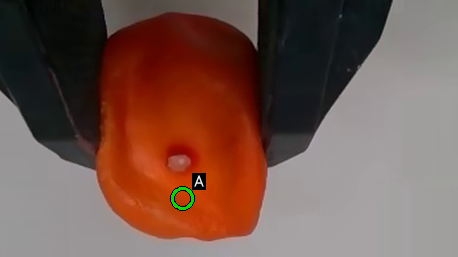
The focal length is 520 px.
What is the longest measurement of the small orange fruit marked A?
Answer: about 0.036 meters
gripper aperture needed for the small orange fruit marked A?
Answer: about 0.024 meters
